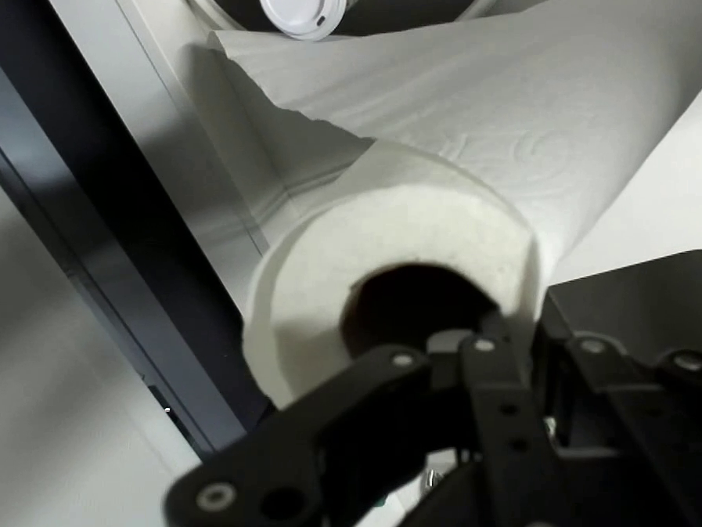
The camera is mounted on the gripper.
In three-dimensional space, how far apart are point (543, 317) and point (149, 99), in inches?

28.3

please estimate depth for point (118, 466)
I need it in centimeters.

57.0

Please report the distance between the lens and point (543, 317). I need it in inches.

5.7

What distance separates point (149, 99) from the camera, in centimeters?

75.5

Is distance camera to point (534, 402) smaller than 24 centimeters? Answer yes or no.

Yes

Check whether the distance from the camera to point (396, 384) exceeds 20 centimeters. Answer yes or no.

No

